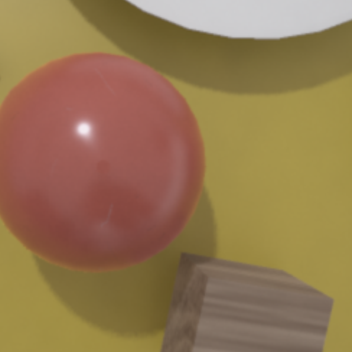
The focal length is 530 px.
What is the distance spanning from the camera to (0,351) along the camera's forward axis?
0.541 ft

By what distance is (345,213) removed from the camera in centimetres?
18.4

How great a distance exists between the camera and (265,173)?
0.586ft

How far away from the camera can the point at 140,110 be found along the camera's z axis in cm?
11.7

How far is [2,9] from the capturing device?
0.161m

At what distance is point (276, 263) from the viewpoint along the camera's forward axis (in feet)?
0.593

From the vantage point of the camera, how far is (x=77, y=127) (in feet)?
0.368
